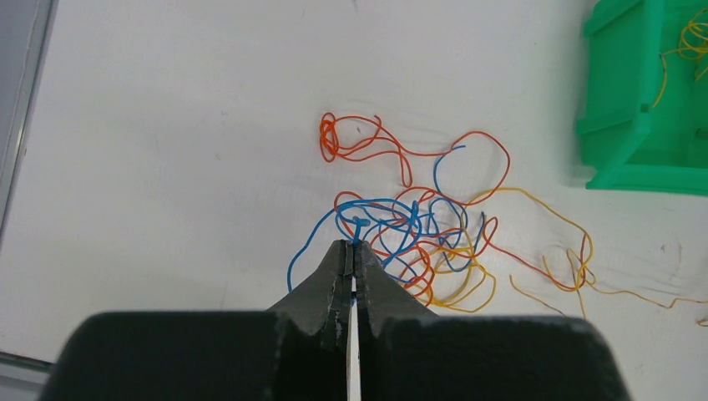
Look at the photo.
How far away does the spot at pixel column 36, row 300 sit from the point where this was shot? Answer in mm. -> 338 millimeters.
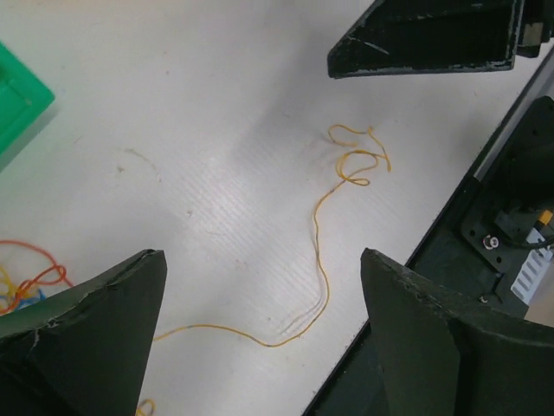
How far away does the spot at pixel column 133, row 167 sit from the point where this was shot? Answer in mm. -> 282 millimeters.
